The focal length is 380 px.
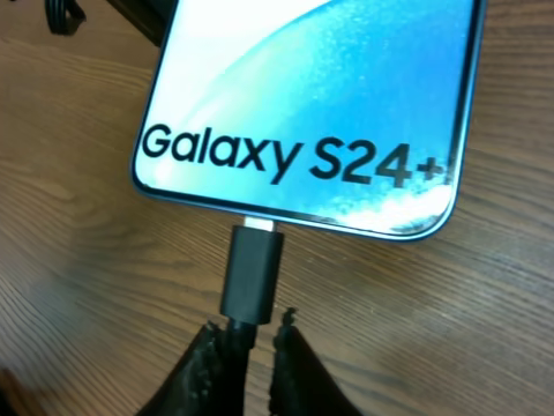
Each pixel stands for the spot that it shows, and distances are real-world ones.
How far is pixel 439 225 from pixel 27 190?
0.50 m

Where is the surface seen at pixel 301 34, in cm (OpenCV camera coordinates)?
(0.5, -3.9, 8.4)

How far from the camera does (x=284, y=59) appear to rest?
8.4 cm

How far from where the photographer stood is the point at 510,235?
0.23m

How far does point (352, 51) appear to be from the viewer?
80mm

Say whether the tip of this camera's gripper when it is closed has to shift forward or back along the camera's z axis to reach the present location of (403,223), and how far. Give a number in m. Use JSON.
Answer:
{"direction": "back", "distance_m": 0.023}

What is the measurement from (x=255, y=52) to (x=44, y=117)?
49.2cm

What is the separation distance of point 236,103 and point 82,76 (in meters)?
0.47

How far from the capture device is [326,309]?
10.25 inches

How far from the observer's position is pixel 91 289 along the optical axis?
35.0 cm

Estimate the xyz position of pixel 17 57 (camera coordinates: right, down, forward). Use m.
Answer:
(-0.398, -0.231, 0.550)

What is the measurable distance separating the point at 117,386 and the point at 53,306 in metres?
0.12

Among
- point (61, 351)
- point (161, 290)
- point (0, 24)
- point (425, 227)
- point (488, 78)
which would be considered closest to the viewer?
point (425, 227)

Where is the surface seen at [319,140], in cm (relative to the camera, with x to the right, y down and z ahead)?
(0.9, -1.4, 7.9)

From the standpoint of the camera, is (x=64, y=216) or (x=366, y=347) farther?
(x=64, y=216)

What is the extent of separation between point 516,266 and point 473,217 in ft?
0.12

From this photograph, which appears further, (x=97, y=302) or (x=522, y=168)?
(x=97, y=302)

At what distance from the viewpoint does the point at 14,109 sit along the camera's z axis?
19.98 inches

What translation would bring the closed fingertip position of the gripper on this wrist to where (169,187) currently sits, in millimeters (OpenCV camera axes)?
(-21, -39, -8)

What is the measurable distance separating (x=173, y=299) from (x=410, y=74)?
11.05 inches

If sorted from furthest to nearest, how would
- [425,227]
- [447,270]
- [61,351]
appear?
1. [61,351]
2. [447,270]
3. [425,227]

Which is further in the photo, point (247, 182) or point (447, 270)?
point (447, 270)

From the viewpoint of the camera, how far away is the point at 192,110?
0.291ft

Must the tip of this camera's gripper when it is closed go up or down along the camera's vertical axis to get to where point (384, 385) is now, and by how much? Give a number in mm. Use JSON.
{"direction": "down", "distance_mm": 74}

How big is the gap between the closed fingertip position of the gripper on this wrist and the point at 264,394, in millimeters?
189

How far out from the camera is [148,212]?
0.35m

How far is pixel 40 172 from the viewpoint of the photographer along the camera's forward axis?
0.44 meters
